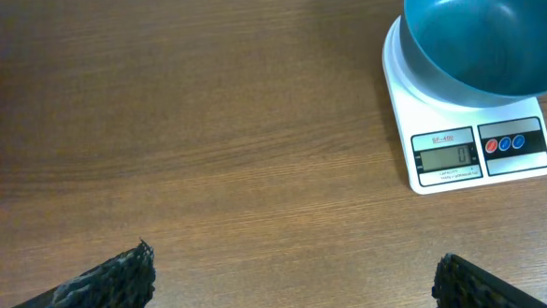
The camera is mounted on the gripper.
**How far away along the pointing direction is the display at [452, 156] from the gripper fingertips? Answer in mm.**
~217 mm

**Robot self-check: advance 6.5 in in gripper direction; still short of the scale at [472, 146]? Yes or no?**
yes

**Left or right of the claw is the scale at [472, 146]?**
right

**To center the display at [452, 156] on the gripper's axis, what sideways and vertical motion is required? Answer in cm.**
right: 16 cm, then down: 6 cm

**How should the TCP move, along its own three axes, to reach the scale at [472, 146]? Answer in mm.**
right: 183 mm, then down: 55 mm, then forward: 223 mm

